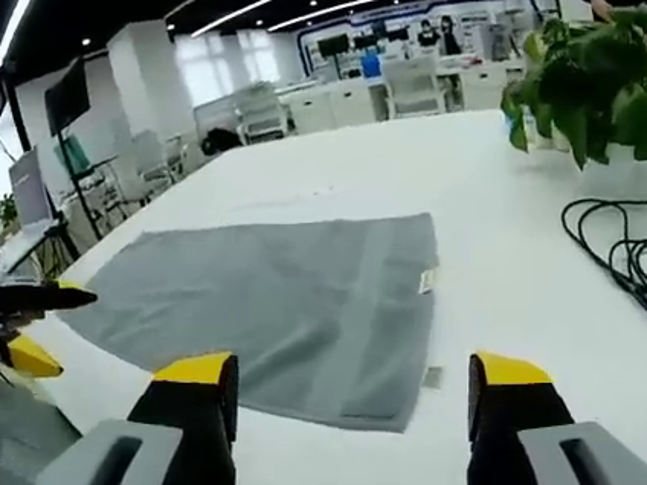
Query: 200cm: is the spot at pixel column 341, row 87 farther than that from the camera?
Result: yes
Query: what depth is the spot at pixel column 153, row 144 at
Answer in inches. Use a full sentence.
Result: The camera is separated from the spot at pixel column 153, row 144 by 128.2in.
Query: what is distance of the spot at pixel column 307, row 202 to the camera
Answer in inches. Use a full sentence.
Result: The camera sees the spot at pixel column 307, row 202 at a depth of 25.4in.
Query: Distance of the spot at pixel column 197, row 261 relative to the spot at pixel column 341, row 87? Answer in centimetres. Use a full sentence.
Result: From the spot at pixel column 341, row 87 to the spot at pixel column 197, row 261 it is 256.9cm.
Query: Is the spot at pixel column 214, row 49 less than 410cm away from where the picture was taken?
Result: no
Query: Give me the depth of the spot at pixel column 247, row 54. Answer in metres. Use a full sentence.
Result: The spot at pixel column 247, row 54 is at a depth of 5.651m.
